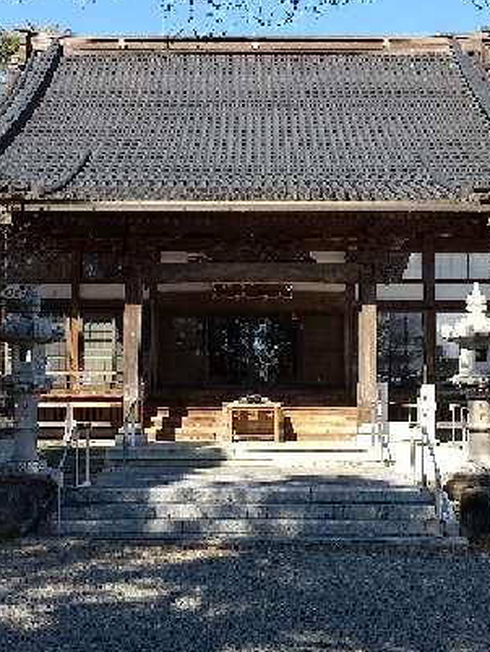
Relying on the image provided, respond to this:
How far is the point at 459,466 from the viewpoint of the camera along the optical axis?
35.0 feet

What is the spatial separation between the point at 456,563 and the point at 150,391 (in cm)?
765

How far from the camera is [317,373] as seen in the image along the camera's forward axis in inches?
641

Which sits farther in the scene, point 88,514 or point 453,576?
point 88,514

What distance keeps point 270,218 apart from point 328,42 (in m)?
7.61

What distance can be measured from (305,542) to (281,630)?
3394 millimetres

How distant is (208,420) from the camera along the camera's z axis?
610 inches

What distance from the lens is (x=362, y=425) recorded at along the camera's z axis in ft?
45.6

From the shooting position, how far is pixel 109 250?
50.1 ft

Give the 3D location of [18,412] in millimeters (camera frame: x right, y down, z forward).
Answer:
(-2509, 956, 10685)

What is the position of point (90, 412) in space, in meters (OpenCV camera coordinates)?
(-2.43, 1.35, 15.10)

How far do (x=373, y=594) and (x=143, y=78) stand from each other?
1442 centimetres

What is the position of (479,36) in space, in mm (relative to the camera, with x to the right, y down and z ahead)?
(5047, -6238, 20369)

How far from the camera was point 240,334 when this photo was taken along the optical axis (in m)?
16.4

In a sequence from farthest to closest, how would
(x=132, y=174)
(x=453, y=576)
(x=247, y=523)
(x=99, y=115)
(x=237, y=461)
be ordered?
1. (x=99, y=115)
2. (x=132, y=174)
3. (x=237, y=461)
4. (x=247, y=523)
5. (x=453, y=576)

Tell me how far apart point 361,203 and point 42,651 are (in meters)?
9.09

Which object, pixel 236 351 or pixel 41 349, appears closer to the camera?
pixel 41 349

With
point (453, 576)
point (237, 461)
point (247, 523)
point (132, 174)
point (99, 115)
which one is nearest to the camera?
point (453, 576)

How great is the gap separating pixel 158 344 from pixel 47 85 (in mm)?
6508

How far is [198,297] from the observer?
16.0 m

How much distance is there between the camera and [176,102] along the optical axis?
732 inches

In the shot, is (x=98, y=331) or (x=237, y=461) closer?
(x=237, y=461)

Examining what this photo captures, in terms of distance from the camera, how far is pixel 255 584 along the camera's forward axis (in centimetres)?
778
